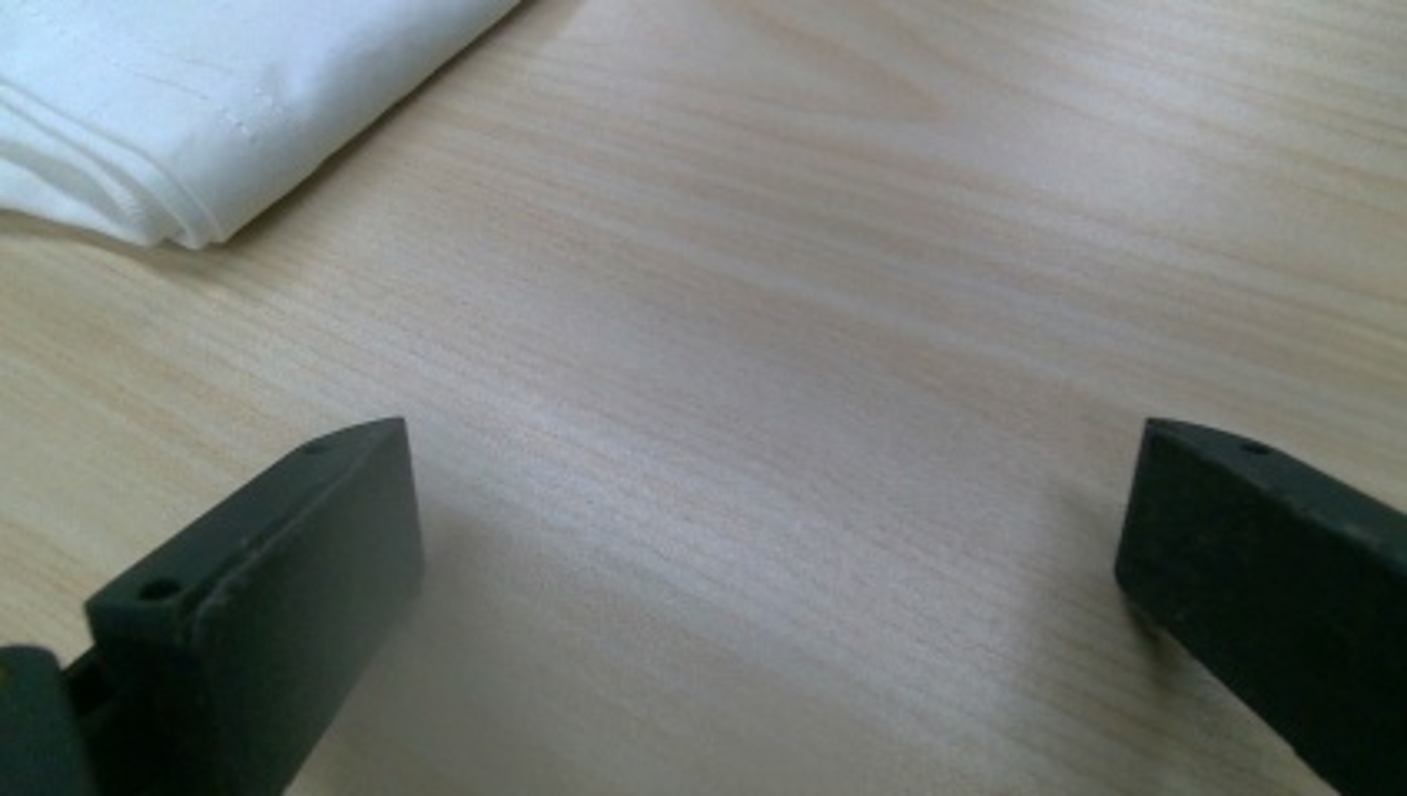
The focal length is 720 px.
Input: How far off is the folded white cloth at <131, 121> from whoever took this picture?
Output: Roughly 11.2 cm.
